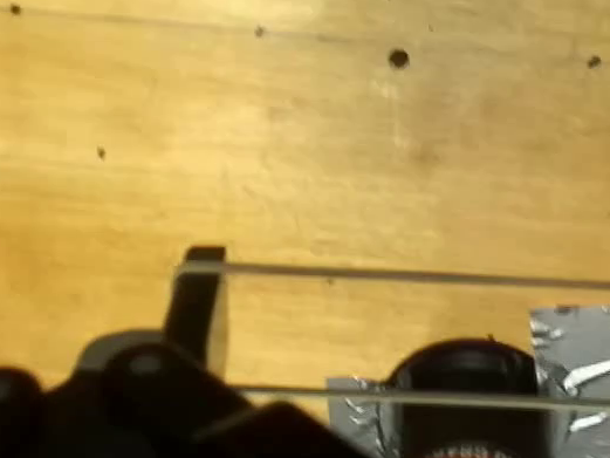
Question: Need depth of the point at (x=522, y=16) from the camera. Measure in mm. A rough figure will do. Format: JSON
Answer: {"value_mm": 394}

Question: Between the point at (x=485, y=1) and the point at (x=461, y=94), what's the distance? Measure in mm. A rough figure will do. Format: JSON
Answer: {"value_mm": 47}

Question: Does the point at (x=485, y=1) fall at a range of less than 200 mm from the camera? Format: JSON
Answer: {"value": false}

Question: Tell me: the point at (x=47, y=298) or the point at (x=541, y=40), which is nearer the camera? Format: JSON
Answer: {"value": "point at (x=541, y=40)"}

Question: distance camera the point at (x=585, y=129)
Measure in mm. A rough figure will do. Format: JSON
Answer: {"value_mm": 414}

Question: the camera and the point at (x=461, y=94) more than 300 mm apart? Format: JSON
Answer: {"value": true}

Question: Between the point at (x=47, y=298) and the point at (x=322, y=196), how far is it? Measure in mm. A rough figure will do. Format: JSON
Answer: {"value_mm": 185}

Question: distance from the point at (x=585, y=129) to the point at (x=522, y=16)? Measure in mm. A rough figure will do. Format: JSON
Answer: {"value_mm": 64}

